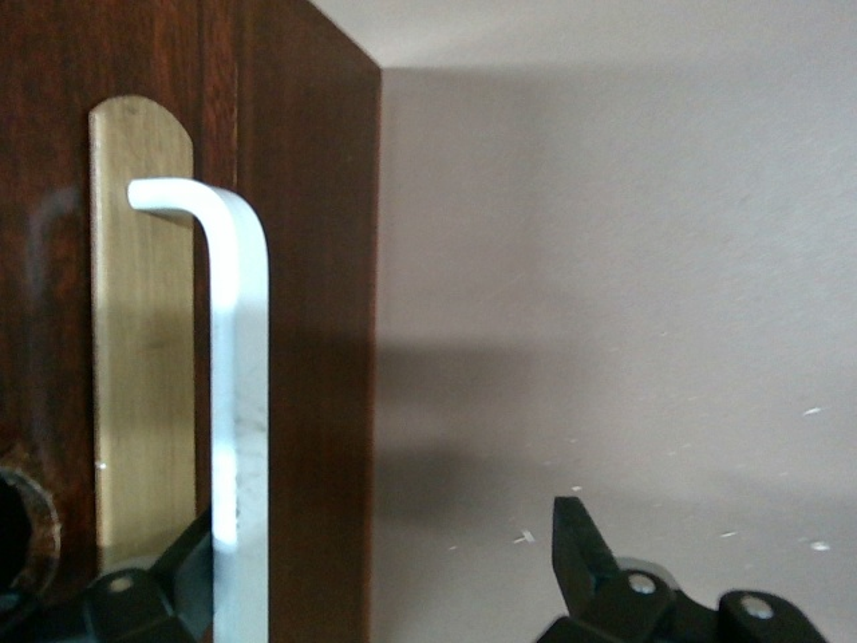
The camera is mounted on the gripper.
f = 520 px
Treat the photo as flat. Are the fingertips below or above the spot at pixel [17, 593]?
above
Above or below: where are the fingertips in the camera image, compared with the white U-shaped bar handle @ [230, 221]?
below
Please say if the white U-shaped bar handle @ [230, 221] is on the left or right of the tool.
left
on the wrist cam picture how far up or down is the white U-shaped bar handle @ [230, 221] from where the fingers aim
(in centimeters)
up by 9.0 cm
